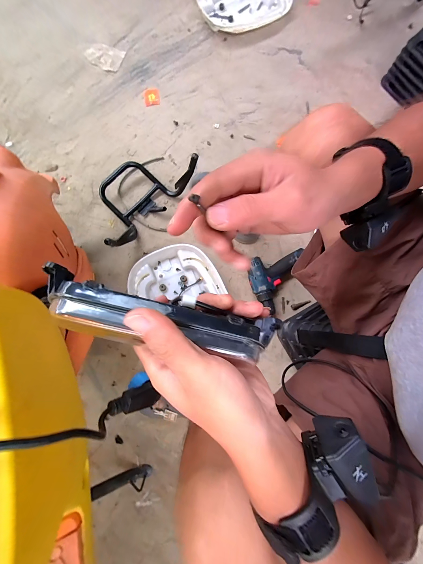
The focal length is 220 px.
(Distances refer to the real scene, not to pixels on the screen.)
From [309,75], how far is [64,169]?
3.132ft

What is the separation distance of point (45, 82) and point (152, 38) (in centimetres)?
43.1

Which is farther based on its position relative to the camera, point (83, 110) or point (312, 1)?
point (312, 1)

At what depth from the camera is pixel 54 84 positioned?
80.4 centimetres

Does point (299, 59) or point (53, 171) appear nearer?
point (53, 171)

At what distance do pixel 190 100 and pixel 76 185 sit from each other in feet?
1.660

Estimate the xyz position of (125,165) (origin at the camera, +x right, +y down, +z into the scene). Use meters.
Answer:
(-0.271, -0.365, 0.699)

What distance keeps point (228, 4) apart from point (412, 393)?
138.9cm

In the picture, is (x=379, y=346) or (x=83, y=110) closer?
(x=379, y=346)

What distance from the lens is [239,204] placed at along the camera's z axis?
0.489 ft

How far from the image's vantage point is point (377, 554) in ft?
0.615

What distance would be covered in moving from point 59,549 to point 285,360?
1.933ft

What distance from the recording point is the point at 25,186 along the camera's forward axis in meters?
0.389

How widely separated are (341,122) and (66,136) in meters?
0.884

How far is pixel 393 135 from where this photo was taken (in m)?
0.215

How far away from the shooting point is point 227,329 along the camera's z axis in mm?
153

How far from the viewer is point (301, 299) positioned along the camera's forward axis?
0.679 metres

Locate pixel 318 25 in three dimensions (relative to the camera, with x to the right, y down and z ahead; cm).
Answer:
(41.9, -100.8, 87.4)

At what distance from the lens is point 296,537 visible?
0.487ft

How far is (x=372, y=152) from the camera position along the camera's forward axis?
202 millimetres

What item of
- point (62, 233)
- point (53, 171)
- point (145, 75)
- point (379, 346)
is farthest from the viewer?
point (145, 75)

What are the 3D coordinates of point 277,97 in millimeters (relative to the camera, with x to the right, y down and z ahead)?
(238, -665, 801)

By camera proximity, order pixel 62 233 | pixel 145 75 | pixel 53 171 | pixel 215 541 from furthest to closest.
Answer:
1. pixel 145 75
2. pixel 53 171
3. pixel 62 233
4. pixel 215 541
